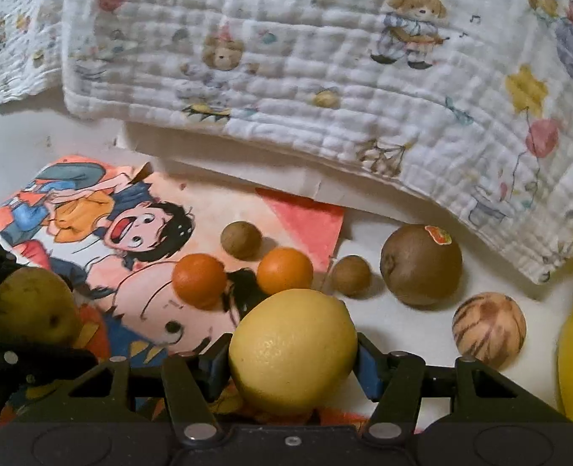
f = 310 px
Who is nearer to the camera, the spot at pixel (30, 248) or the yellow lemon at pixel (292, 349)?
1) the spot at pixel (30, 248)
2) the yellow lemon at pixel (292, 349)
2
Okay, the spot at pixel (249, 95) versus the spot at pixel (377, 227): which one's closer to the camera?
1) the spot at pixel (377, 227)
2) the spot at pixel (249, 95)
2
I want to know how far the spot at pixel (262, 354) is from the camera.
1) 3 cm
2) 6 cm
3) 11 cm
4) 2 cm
3
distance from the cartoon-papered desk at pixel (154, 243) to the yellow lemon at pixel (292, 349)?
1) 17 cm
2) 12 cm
1
